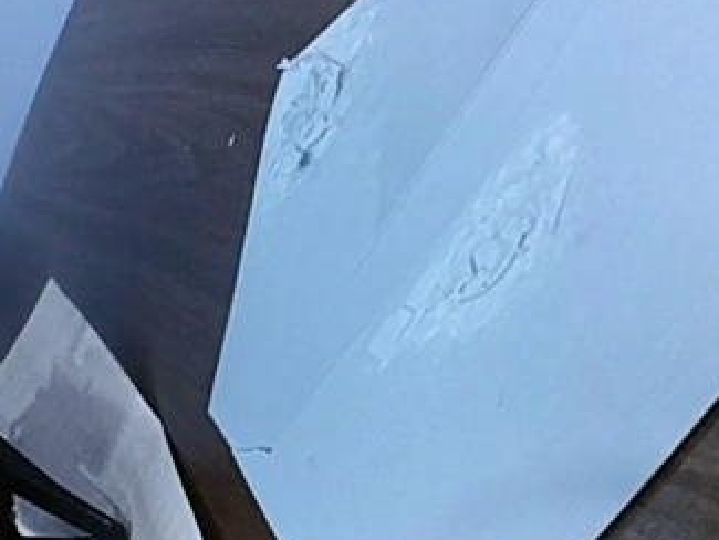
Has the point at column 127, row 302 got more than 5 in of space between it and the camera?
Yes.
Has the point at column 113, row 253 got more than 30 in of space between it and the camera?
No.
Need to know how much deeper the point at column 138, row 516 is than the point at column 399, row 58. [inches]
Around 2.4 in.
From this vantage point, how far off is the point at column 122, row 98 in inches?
Around 16.3 in.
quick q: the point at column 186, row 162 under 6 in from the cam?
No.
